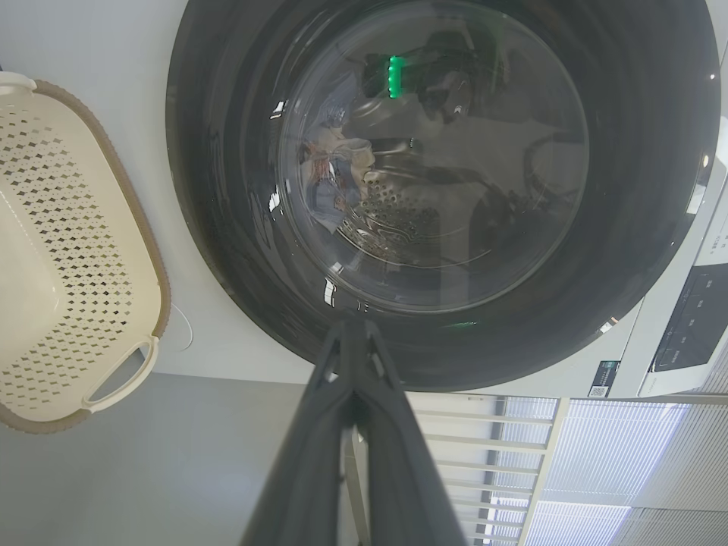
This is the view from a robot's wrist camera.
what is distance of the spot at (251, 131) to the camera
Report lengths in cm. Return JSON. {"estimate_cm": 32.5}
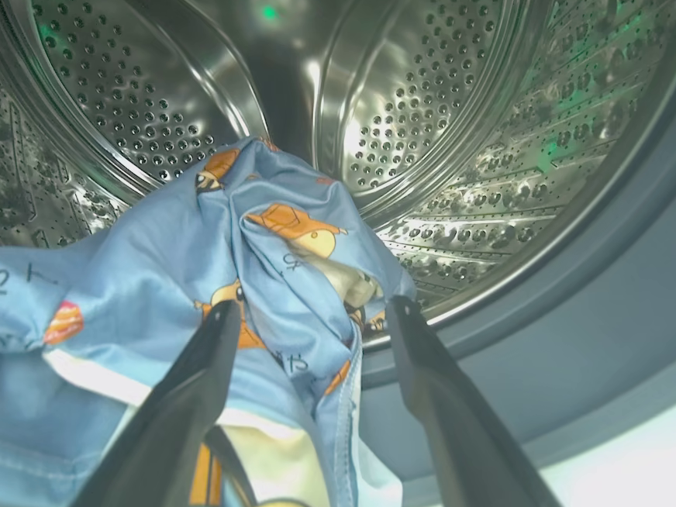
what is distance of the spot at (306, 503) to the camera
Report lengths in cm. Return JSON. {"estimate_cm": 10.9}
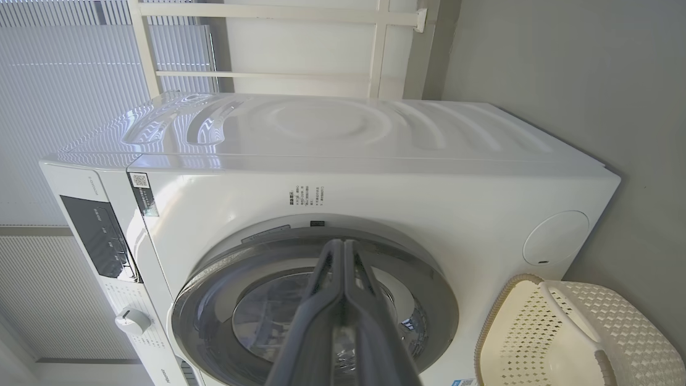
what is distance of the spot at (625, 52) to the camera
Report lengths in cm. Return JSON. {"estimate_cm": 41.6}
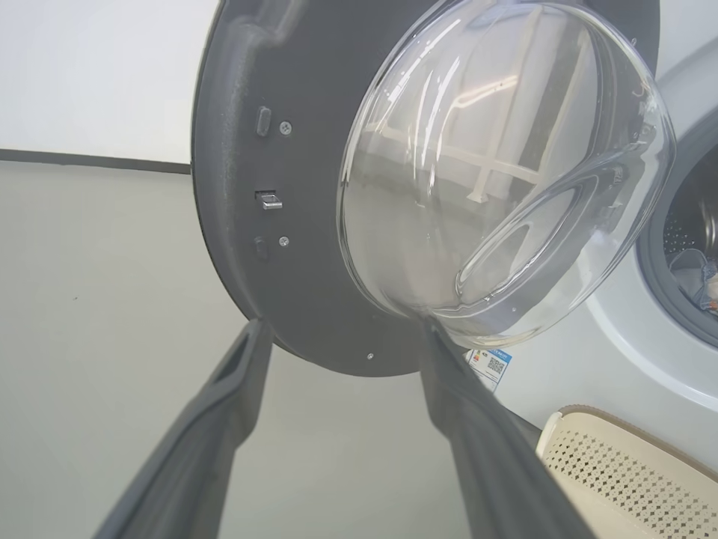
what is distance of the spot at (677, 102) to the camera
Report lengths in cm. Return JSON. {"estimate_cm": 38.2}
